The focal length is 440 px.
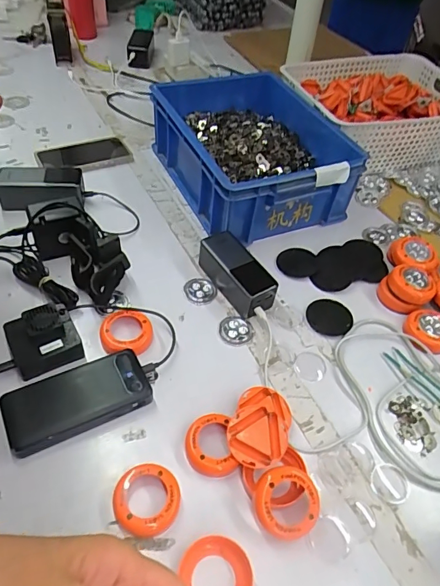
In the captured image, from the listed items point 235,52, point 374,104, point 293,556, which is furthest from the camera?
point 235,52

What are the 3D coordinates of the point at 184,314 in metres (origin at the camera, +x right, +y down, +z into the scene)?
(-0.050, 0.031, 0.628)

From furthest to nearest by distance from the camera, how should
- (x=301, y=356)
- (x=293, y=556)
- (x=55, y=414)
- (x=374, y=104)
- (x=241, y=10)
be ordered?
(x=241, y=10), (x=374, y=104), (x=301, y=356), (x=55, y=414), (x=293, y=556)

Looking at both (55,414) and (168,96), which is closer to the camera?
(55,414)

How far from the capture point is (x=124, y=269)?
0.628 m

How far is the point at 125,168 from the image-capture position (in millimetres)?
854

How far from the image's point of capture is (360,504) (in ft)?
1.564

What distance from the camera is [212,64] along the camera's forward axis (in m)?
1.183

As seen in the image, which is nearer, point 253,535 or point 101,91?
point 253,535

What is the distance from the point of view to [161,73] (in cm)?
120.3

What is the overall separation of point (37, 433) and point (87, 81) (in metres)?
0.937

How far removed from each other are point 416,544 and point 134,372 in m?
0.354

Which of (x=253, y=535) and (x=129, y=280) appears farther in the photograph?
(x=129, y=280)

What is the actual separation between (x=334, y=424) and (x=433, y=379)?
159 mm

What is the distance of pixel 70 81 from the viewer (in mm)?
1096

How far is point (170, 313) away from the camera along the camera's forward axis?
62.5cm

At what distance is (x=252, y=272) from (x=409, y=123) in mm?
476

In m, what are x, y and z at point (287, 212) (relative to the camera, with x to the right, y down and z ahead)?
(0.113, -0.134, 0.742)

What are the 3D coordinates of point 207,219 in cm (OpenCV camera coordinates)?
(-2.1, -12.6, 75.8)

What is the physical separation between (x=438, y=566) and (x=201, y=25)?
1.641 metres

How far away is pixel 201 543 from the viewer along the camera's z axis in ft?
1.414

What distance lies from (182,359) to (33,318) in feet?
0.626

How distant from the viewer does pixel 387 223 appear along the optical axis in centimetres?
81.5
